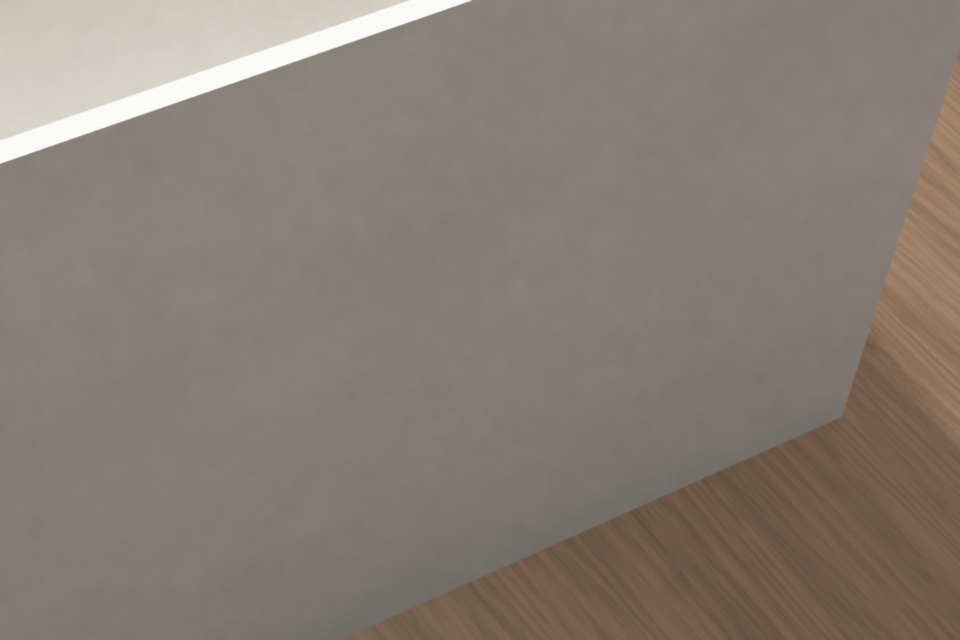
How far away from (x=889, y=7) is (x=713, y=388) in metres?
0.130

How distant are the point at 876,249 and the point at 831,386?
0.063 meters

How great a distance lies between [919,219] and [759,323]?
0.452 ft

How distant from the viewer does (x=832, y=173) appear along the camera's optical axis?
39.6cm

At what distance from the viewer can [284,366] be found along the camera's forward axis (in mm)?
353

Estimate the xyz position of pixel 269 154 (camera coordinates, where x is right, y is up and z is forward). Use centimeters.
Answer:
(-3.7, 2.9, 30.1)

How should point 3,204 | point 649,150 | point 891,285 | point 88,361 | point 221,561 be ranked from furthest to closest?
point 891,285 > point 221,561 > point 649,150 > point 88,361 > point 3,204

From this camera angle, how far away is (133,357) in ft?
1.074

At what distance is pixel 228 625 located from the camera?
428 millimetres

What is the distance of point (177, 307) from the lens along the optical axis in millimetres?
322

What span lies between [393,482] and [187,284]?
109 mm

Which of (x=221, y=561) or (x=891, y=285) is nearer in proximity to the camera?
(x=221, y=561)

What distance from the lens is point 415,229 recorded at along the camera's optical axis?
0.338 m

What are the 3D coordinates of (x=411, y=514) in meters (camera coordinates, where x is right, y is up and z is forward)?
(-0.017, -0.049, 0.428)

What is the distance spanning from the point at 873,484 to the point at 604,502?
0.081 meters

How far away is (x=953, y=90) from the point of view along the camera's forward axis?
58.3 centimetres

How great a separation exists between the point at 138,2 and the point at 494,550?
25.7 centimetres

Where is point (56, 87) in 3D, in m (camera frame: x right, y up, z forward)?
(-0.145, 0.079, 0.579)

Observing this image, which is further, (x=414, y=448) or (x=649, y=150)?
(x=414, y=448)

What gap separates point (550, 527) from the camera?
1.544 feet

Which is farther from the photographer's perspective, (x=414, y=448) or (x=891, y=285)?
(x=891, y=285)

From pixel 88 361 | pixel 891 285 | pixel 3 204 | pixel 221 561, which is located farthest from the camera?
pixel 891 285

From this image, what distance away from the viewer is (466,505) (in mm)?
438
